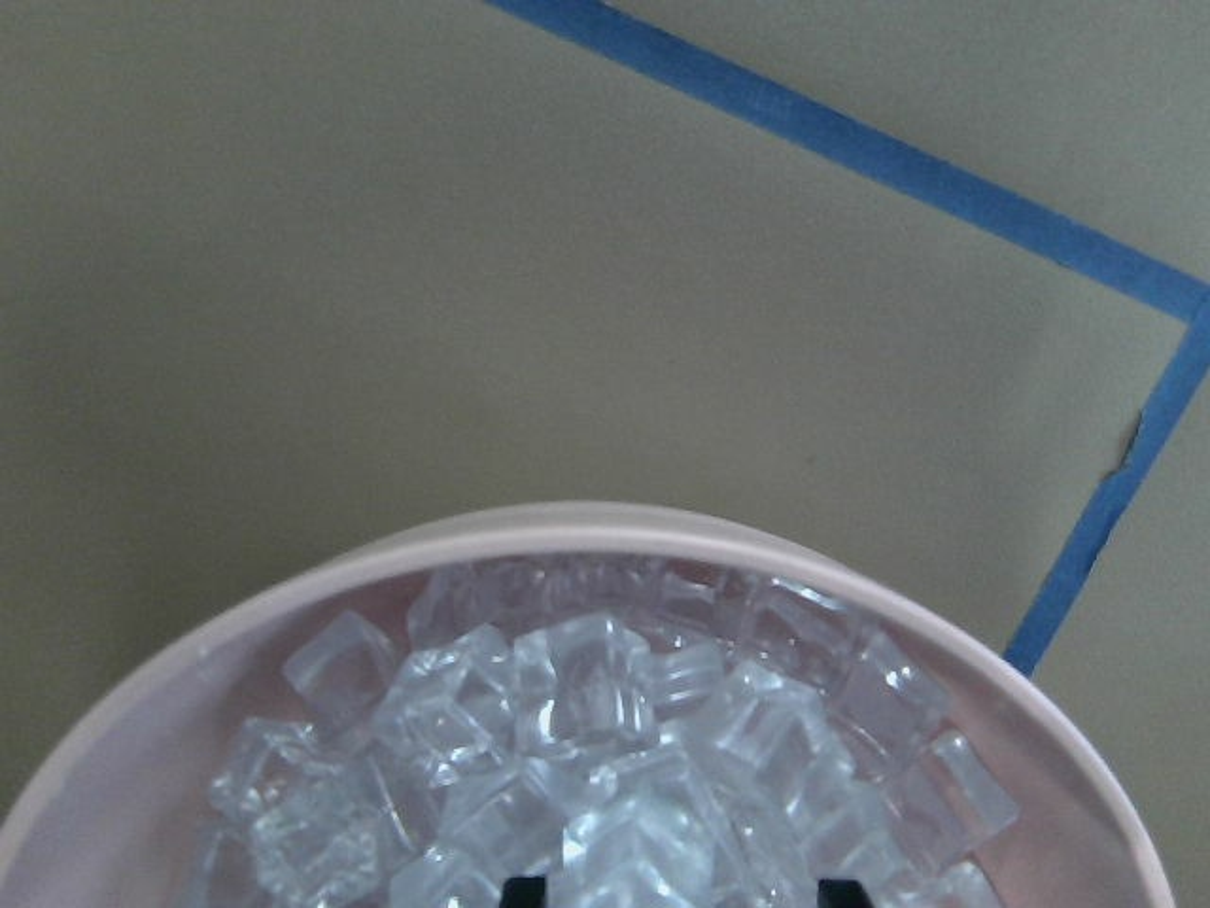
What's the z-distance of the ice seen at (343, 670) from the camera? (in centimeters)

About 18.6 centimeters.

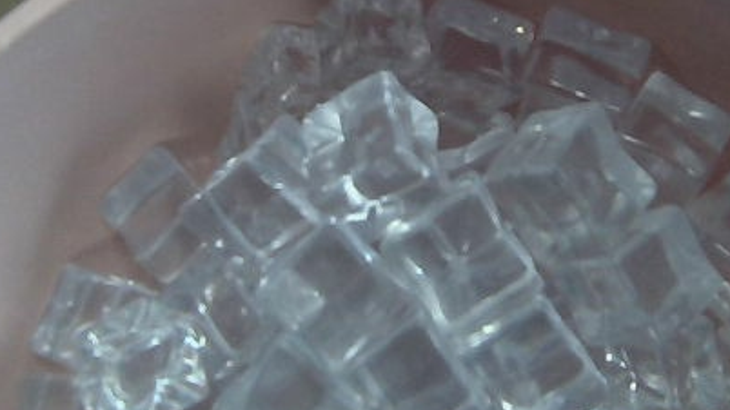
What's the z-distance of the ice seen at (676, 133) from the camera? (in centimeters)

About 17.1 centimeters.

